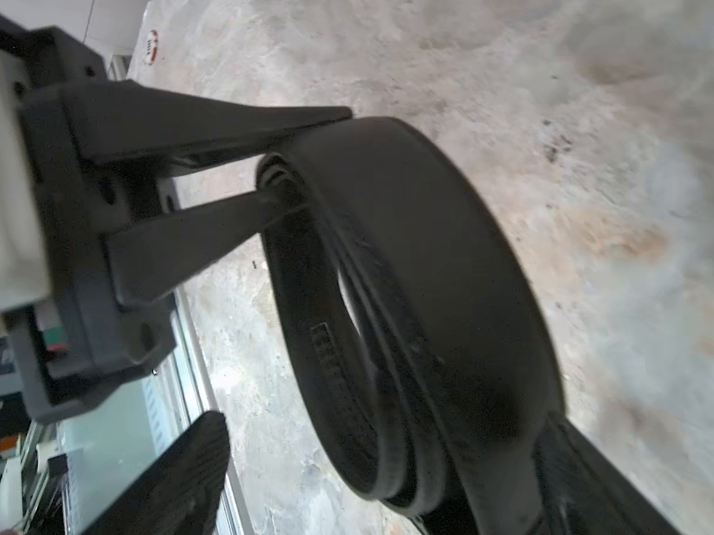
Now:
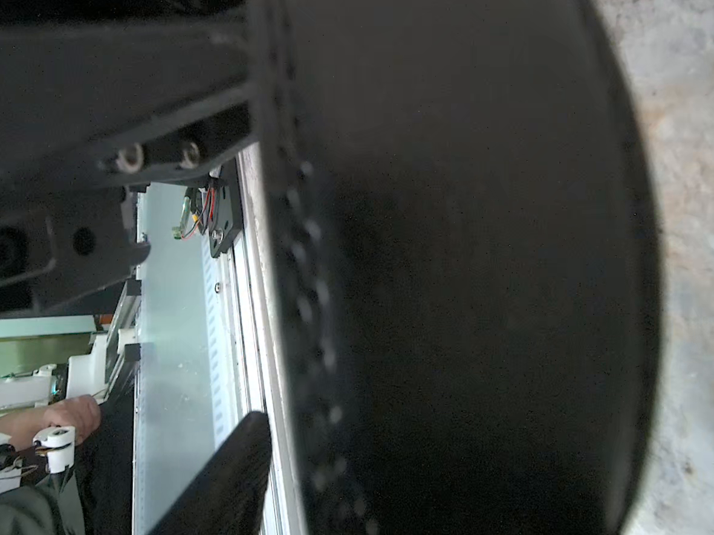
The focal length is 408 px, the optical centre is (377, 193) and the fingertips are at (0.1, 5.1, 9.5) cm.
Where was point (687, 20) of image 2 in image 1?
[468, 125]
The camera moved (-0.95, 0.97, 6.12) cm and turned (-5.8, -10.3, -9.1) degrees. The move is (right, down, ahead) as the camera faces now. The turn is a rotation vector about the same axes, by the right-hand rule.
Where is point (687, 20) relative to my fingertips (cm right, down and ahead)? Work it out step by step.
Match in image 1: (468, 125)
Lens distortion: small
With the camera's turn undone = (468, 125) rotated by (5.8, 10.3, 9.1) degrees = (566, 99)
Shift in x = 566 − 687 = -121 px
Pixels from centre = 566 − 377 = 189 px
Depth = (focal length × move right − pixels from centre × move ahead) / shift = (408 × (-0.95) − 189 × 6.12) / (-121) = (-387.6 − 1156.68) / (-121) = -1544.28 / (-121) = 12.8 cm
Right of the camera ≈ 9.8 cm
Down from the camera ≈ -5.1 cm
Offset = (right, down, depth) − fingertips = (9.8, -5.1, 12.8) − (0.1, 5.1, 9.5) = (9.7, -10.2, 3.3) cm
Would the fingertips close on that exact spot? no
